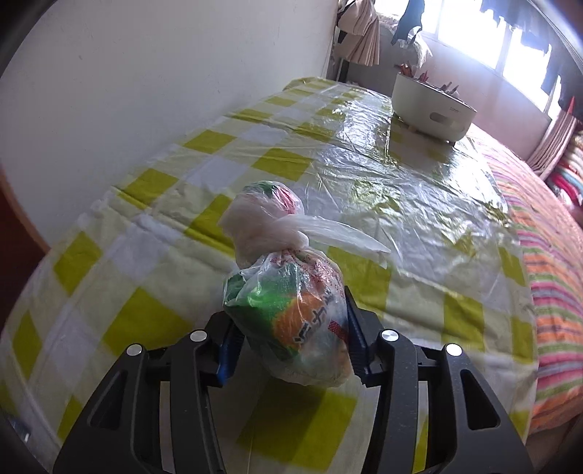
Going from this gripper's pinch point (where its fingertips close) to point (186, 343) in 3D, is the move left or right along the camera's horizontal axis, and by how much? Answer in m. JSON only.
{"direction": "left", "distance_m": 0.040}

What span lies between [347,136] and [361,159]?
7.0 centimetres

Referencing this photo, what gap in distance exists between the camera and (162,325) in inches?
4.85

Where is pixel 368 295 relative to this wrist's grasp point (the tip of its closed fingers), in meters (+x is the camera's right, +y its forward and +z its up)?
(0.055, 0.026, -0.005)

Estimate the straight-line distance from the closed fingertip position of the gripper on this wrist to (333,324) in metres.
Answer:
0.04

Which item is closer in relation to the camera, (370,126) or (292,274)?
(292,274)

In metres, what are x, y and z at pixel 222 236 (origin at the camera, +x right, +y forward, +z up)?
(-0.057, 0.176, 0.002)

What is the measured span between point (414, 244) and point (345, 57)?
155.5 cm

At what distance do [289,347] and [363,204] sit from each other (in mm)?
175

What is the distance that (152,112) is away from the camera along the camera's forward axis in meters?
0.36

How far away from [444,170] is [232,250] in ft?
1.20

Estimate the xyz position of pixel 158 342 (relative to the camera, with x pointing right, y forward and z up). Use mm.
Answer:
(-87, 115, -68)

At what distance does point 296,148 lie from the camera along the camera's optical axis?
27.6cm

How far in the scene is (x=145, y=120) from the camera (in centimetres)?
35.2

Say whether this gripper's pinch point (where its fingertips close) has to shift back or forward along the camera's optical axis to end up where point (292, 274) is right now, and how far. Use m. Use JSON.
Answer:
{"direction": "back", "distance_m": 0.032}

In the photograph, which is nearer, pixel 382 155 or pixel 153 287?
pixel 153 287

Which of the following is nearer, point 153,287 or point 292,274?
point 292,274

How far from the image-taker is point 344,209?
0.694 ft

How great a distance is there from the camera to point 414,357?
6.2 cm

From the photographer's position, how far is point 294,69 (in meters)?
0.80

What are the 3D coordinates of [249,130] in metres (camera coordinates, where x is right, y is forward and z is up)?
(-0.064, 0.301, 0.161)

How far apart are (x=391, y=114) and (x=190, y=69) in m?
0.51

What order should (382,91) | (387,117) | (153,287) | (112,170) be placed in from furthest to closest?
(382,91), (387,117), (112,170), (153,287)

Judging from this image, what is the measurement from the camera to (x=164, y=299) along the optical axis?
0.14 m

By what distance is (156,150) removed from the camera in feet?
1.39

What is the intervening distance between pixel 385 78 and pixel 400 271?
188.7 centimetres

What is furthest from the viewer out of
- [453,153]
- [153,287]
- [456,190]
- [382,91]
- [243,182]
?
[382,91]
